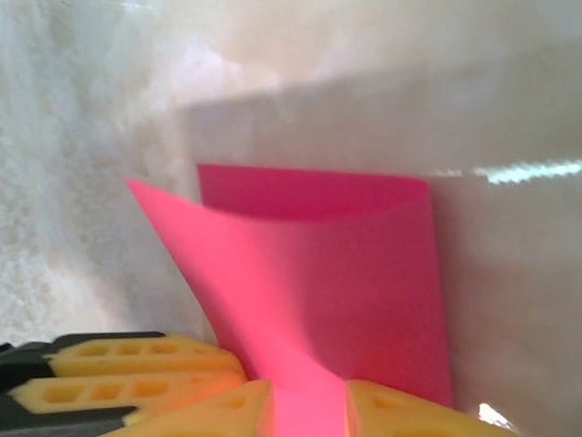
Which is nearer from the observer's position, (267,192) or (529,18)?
(529,18)

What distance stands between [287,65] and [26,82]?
188 millimetres

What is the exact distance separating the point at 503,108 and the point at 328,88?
39 mm

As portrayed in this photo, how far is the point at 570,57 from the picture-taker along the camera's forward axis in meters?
0.065

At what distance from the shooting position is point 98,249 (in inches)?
8.33

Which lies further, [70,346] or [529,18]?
[70,346]

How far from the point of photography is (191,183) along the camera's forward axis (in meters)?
0.144

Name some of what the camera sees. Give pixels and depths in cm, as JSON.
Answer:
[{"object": "curled-up sheet", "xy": [329, 274], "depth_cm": 10.5}]

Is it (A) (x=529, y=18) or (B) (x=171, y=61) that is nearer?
(A) (x=529, y=18)

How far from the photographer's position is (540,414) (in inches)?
3.09

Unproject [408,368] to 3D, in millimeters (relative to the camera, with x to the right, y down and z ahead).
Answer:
(26, 34, 95)

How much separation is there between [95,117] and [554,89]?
16.9 cm

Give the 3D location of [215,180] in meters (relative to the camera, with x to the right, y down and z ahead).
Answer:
(-0.023, -0.012, 0.134)

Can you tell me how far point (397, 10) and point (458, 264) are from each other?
5.0 cm

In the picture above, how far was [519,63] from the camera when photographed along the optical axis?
70 millimetres

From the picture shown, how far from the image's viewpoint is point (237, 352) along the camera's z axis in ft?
0.465

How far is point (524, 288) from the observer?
0.076 m

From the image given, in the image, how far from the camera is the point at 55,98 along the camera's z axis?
0.682 ft
